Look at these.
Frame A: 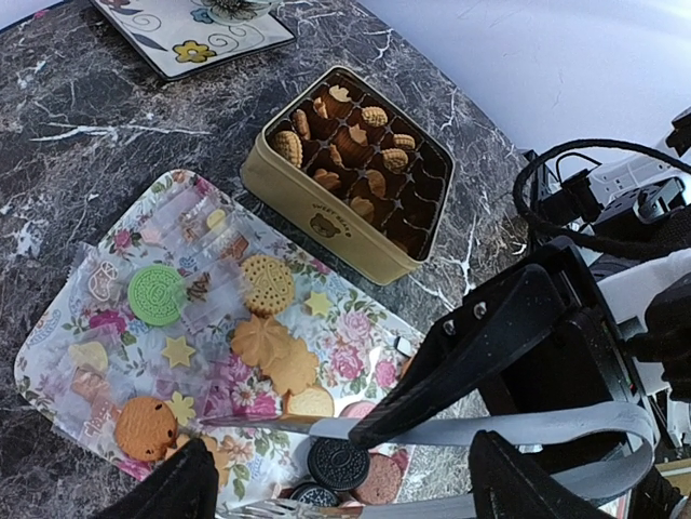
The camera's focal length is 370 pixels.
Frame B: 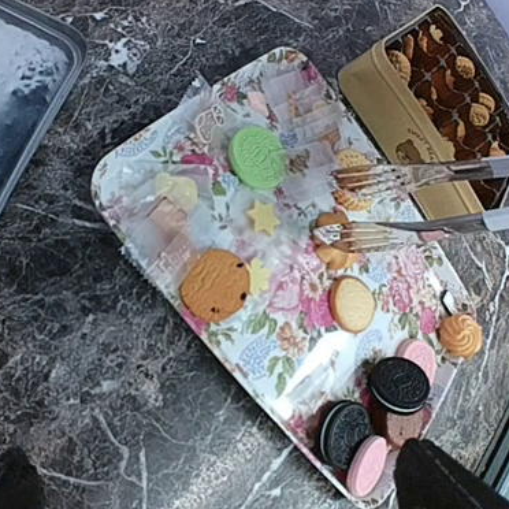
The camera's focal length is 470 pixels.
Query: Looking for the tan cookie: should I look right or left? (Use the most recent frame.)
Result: Right.
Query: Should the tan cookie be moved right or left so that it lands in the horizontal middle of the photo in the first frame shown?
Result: Right.
